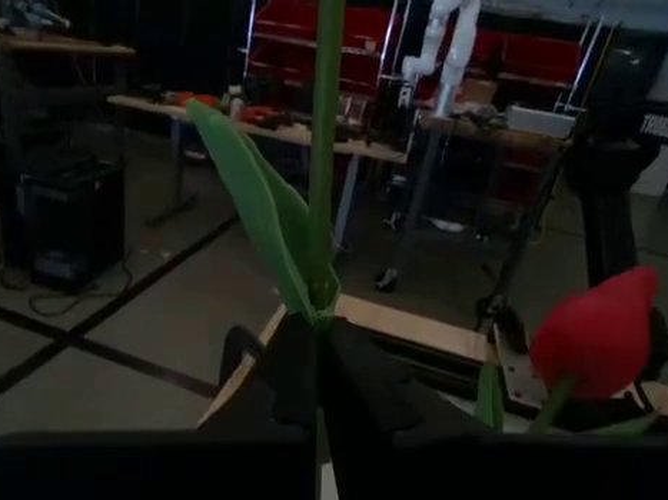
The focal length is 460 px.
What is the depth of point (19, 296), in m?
2.136
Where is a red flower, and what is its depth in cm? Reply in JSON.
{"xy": [590, 343], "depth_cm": 14.7}
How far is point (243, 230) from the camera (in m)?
3.170
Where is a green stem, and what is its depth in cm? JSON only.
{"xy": [561, 392], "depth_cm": 15.7}
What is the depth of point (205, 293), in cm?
236.6
